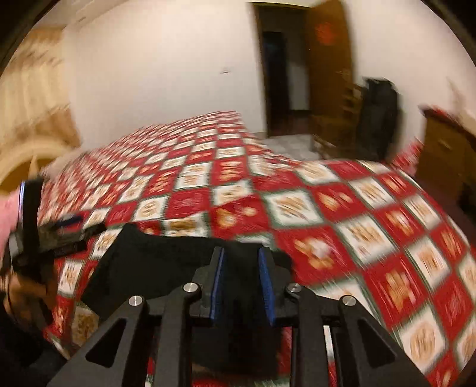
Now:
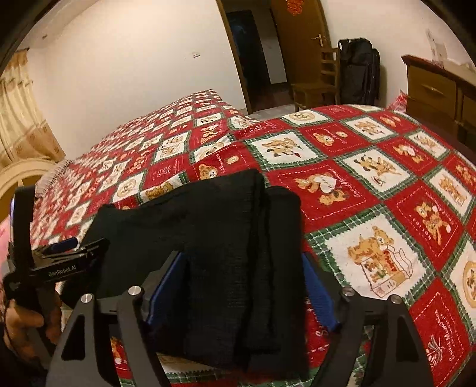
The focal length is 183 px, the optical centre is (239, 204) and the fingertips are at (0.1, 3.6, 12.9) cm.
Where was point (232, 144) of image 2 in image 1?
[250, 195]
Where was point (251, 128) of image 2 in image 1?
[269, 178]
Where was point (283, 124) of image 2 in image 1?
[296, 179]
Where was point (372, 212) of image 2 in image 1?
[348, 279]
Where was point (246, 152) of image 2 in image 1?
[261, 206]
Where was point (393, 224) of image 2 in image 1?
[363, 290]
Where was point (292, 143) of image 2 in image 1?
[301, 203]
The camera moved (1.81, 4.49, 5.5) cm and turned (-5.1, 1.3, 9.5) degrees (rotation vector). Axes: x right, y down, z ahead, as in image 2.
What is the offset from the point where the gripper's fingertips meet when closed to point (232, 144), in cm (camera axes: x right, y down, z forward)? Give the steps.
In image 1: (250, 195)
Lens distortion: too large to triangulate
Estimated depth: about 27.6 cm
Right of the camera: about -1.2 cm
Down from the camera: about -9.5 cm
From the fingertips = (right, down, depth) - fingertips = (-1.2, -9.5, 27.6) - (0.1, 3.6, 12.9) = (-1.3, -13.1, 14.7) cm
If I closed now, would that point be between the fingertips? no
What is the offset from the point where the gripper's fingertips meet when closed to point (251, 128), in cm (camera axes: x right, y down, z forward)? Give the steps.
In image 1: (269, 178)
Lens distortion: too large to triangulate
Estimated depth: about 32.7 cm
Right of the camera: about 2.2 cm
Down from the camera: about -14.5 cm
From the fingertips = (right, down, depth) - fingertips = (2.2, -14.5, 32.7) - (0.1, 3.6, 12.9) = (2.1, -18.1, 19.8) cm
If I closed now, would that point be between the fingertips? no
